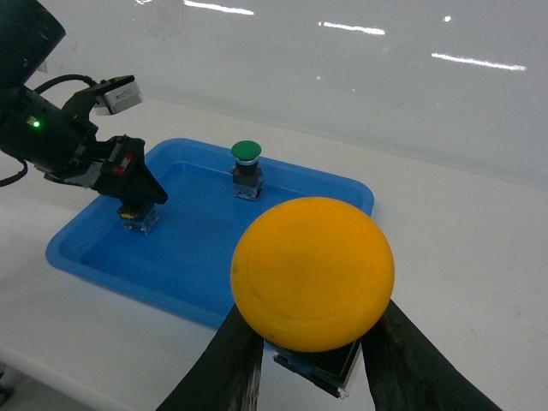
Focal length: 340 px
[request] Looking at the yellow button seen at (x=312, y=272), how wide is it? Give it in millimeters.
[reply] roughly 36mm
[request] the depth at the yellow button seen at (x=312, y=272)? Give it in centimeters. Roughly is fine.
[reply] roughly 7cm
